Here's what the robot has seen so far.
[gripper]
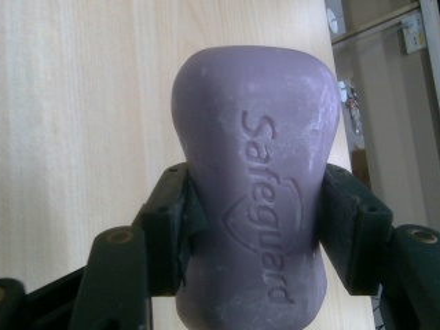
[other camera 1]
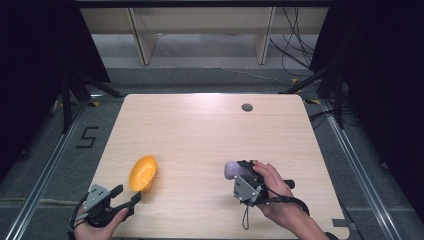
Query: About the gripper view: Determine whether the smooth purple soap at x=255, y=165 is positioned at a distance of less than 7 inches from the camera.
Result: yes
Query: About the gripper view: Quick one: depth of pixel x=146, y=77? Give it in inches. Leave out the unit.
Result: 9.0
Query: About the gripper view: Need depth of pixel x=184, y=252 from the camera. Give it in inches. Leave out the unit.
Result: 3.1
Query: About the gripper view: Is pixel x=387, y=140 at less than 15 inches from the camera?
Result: no
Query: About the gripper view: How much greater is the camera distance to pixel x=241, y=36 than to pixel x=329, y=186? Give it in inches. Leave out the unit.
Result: 9.9
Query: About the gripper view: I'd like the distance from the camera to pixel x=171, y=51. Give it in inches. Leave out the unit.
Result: 9.9
